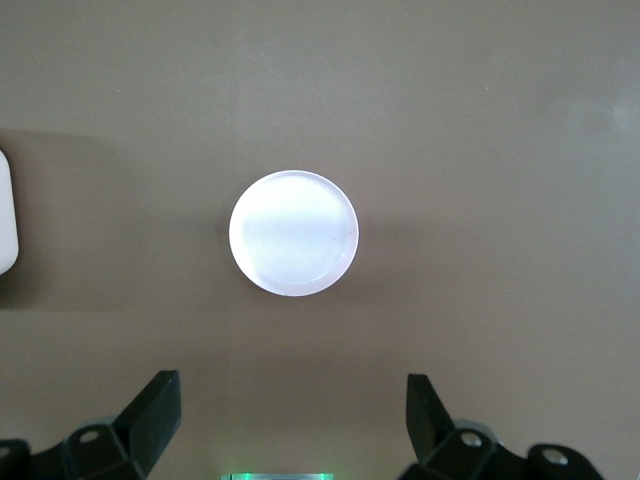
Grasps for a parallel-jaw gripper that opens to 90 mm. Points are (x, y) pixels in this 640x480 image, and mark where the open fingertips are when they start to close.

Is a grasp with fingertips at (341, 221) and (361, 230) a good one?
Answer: No

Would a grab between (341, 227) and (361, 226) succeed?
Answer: Yes

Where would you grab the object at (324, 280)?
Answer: [[339, 236], [363, 238]]

